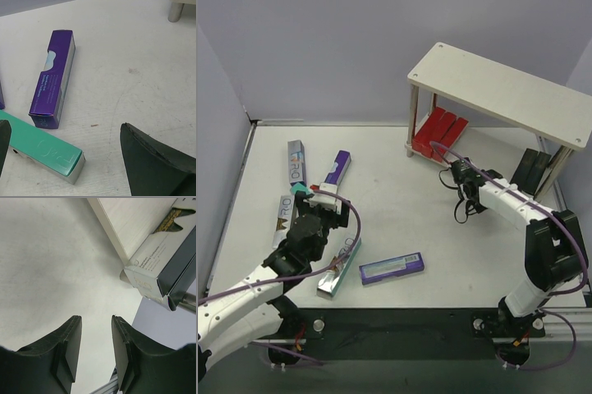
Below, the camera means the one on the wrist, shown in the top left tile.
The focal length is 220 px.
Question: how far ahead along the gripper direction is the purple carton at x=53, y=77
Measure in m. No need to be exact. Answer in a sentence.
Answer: Projected onto the approach axis, the distance from the fingertips to the purple carton at x=53, y=77 comes to 0.18 m.

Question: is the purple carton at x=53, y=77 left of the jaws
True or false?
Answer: true

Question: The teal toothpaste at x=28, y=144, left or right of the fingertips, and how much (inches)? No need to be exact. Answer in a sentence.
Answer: Seen from the wrist camera, the teal toothpaste at x=28, y=144 is offset from the fingertips by 2 in to the left.

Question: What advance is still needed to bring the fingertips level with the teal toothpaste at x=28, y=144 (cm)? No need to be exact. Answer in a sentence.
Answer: The along-axis distance from the fingertips to the teal toothpaste at x=28, y=144 works out to 6 cm.

